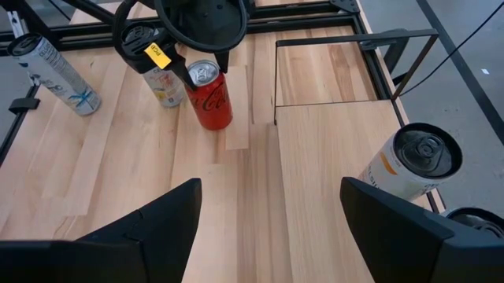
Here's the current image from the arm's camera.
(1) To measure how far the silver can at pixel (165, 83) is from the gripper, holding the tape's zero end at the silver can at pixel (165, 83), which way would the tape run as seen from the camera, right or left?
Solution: right
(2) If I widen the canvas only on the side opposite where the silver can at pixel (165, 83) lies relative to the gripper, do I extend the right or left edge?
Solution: right
